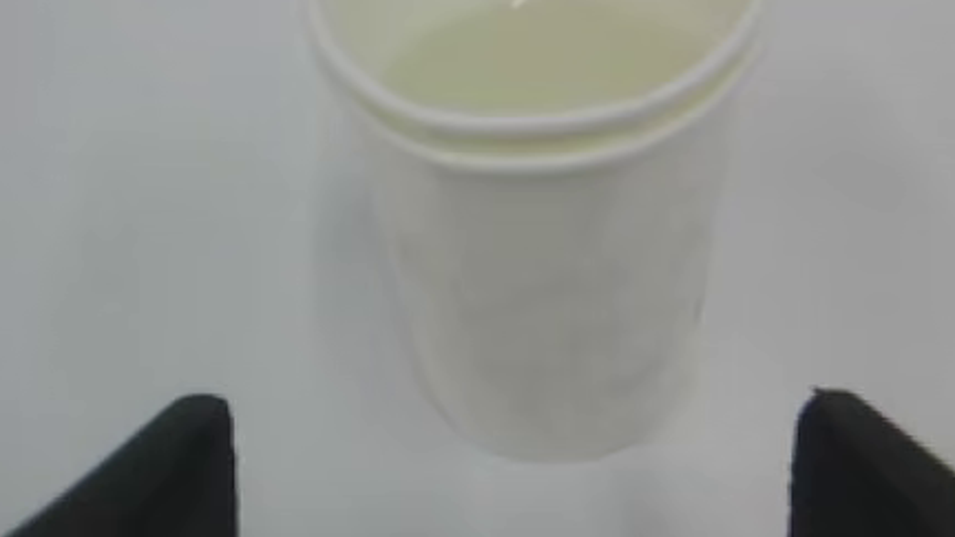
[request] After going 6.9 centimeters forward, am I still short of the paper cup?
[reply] no
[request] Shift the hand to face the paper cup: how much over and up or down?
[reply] 0.3 centimeters right, then 2.8 centimeters up
